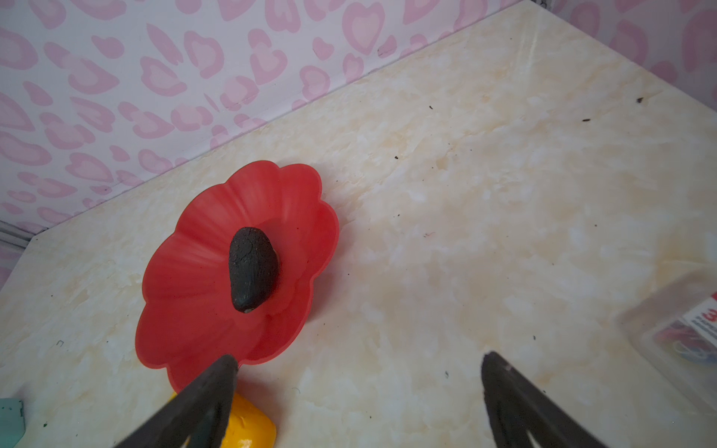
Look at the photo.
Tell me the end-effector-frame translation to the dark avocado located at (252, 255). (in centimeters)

10.9cm to the left; 6.4cm down; 16.7cm forward

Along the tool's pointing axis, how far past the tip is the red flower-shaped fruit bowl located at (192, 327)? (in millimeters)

147mm

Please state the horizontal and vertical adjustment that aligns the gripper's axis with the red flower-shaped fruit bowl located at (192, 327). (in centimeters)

18.4cm to the left; 14.1cm down

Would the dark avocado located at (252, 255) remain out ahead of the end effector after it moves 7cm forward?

Yes

